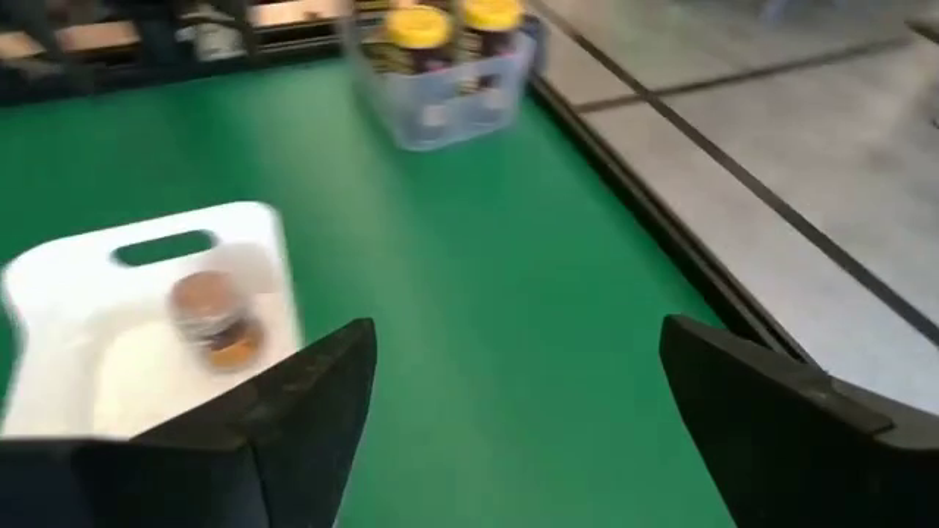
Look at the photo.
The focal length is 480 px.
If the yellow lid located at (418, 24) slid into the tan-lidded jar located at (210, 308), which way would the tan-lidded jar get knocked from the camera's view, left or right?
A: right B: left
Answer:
B
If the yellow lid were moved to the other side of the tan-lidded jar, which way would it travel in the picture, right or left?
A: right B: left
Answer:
B
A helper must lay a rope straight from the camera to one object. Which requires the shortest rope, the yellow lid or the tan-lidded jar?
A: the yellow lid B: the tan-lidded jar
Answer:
B
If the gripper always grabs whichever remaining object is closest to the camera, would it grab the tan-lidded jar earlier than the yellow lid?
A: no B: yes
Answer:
B
